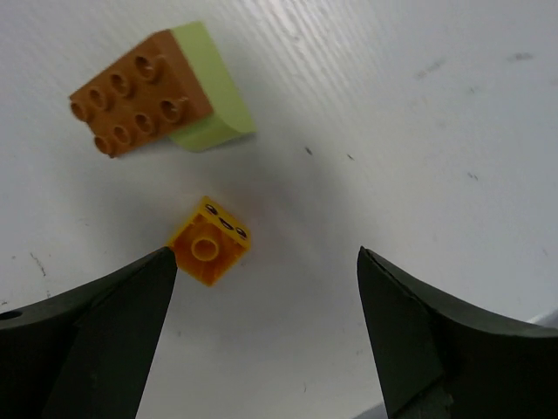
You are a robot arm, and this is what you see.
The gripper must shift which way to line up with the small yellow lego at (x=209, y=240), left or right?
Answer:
left
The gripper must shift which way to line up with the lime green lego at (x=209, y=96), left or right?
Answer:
left
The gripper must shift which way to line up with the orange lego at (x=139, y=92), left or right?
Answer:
left
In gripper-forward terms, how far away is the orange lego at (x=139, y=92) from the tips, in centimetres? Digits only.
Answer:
3.4
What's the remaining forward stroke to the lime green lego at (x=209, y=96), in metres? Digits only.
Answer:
0.034
